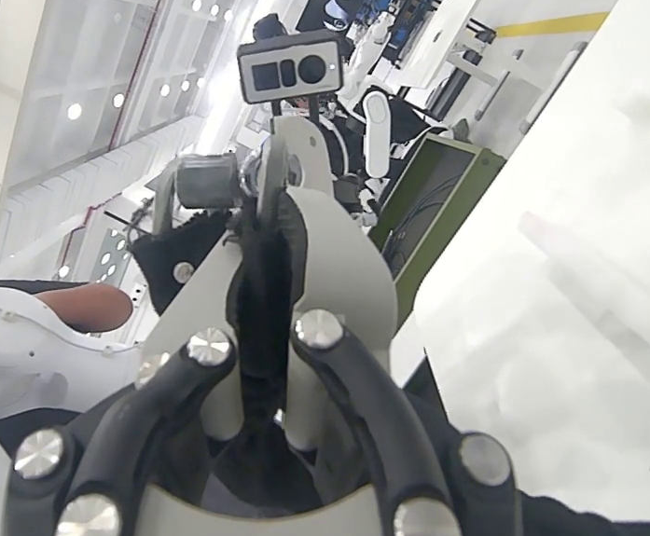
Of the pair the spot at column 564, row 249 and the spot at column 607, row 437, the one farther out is the spot at column 564, row 249.
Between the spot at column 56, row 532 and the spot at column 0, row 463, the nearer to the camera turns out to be the spot at column 56, row 532.
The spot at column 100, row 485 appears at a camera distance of 6.3 centimeters.
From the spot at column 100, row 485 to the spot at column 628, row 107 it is 52.7 centimeters.
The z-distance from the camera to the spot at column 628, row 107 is 44.0 centimeters.
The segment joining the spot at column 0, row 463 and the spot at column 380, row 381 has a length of 38.5 centimeters.
